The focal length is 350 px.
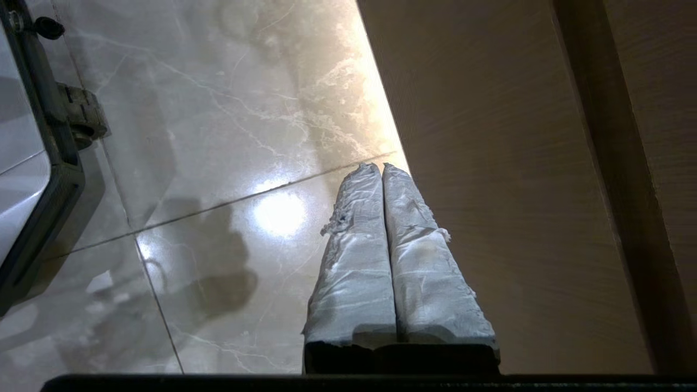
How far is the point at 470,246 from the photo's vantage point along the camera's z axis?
0.419 metres

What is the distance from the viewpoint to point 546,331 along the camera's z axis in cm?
34.3

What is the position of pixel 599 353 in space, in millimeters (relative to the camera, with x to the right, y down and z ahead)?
(210, 132, 293)

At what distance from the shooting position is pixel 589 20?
22.4cm

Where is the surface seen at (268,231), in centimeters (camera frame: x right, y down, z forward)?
(-14.8, 6.2, 63.8)

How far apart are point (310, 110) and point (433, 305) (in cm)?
63.0

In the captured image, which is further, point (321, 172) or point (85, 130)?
point (321, 172)

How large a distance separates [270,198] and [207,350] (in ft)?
0.924

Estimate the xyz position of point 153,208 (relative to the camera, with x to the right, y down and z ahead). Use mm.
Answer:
(-329, 19, 585)

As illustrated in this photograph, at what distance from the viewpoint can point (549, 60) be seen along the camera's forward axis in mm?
253

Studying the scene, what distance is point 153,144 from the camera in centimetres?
58.8

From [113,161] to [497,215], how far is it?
582 mm

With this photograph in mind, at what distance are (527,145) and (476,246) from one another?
0.150m

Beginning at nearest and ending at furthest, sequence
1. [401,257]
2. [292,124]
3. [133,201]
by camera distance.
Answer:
1. [401,257]
2. [133,201]
3. [292,124]

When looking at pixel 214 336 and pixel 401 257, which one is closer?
pixel 401 257

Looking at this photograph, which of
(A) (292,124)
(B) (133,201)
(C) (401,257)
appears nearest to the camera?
(C) (401,257)

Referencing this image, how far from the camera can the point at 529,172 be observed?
0.994 feet

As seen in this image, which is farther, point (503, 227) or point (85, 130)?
point (85, 130)

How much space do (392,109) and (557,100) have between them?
0.253 meters

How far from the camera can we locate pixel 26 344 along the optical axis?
0.531 m

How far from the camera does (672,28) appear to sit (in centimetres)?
18.7

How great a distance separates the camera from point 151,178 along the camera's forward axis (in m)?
0.586

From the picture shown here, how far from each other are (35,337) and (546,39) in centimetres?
75.7
